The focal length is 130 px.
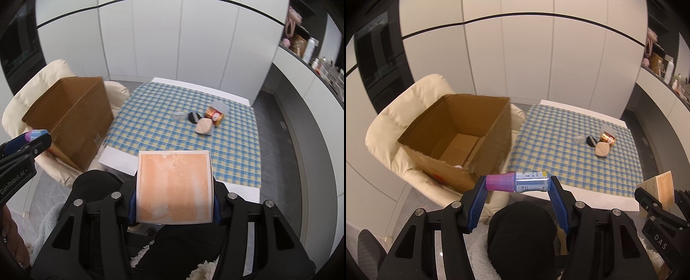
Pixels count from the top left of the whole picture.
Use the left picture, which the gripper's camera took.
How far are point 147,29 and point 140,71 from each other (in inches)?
20.03

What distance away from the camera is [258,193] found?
1.108ft

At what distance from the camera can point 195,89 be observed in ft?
2.082

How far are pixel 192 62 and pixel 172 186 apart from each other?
1.286 metres

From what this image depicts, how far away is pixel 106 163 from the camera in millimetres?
381

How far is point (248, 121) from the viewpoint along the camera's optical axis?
20.58 inches

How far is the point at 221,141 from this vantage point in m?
0.451

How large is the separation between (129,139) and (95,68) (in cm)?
126.5

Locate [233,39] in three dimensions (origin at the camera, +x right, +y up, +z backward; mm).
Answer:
(514, 827, -820)

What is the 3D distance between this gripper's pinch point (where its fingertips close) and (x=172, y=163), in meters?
0.049

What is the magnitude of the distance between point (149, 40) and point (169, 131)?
106.8 centimetres

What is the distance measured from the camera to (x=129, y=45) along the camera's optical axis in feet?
3.538

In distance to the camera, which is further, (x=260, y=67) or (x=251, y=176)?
(x=260, y=67)

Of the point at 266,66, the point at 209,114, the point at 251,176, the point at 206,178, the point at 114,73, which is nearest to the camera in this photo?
the point at 206,178

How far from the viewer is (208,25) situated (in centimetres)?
78.7

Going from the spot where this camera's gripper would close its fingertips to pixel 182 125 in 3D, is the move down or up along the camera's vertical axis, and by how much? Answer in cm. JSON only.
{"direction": "up", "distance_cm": 7.6}

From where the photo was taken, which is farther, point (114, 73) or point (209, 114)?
point (114, 73)

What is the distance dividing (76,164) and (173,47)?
118.9cm

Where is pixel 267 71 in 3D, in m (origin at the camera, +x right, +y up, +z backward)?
(0.904, 0.628, -0.920)

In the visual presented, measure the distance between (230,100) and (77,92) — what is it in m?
0.723

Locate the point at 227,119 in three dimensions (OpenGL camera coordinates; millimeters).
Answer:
(226, 71, -520)

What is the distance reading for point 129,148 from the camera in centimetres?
41.7

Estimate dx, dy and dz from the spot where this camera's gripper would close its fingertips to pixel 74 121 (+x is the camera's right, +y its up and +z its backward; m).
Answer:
(-0.281, 0.078, -0.170)

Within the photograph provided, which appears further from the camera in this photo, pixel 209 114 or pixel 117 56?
pixel 117 56

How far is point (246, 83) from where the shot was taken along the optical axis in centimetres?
111.6

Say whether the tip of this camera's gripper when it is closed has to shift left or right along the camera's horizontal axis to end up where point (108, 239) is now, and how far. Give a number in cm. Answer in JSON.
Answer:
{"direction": "left", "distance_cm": 2.9}

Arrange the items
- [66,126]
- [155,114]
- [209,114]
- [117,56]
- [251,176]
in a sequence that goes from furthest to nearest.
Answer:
[117,56] → [155,114] → [209,114] → [251,176] → [66,126]
